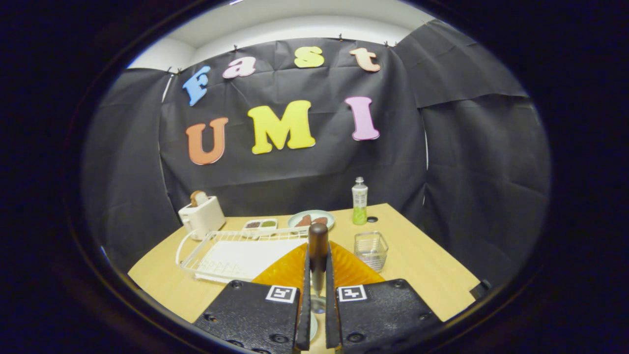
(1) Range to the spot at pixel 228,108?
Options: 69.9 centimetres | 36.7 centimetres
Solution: 69.9 centimetres
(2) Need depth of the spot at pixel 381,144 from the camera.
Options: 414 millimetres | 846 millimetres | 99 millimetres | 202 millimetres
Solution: 846 millimetres
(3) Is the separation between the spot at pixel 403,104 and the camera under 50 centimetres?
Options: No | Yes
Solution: No
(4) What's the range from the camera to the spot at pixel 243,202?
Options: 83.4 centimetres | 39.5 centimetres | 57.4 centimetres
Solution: 83.4 centimetres
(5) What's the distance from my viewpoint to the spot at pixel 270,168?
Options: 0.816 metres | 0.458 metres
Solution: 0.816 metres
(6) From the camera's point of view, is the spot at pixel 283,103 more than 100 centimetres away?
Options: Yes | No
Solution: No
